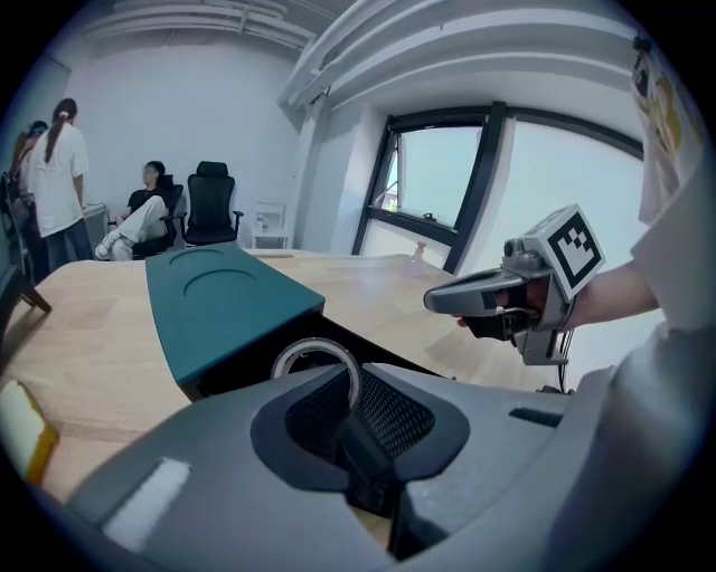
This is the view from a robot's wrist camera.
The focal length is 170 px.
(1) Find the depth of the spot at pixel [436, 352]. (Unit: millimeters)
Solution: approximately 244 mm
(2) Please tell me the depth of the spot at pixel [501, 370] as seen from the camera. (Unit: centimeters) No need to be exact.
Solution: approximately 22 cm
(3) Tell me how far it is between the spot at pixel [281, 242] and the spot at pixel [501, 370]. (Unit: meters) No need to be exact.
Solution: approximately 2.62 m
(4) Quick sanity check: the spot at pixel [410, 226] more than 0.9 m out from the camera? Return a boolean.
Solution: true
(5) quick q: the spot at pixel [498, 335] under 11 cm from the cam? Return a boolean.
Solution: false
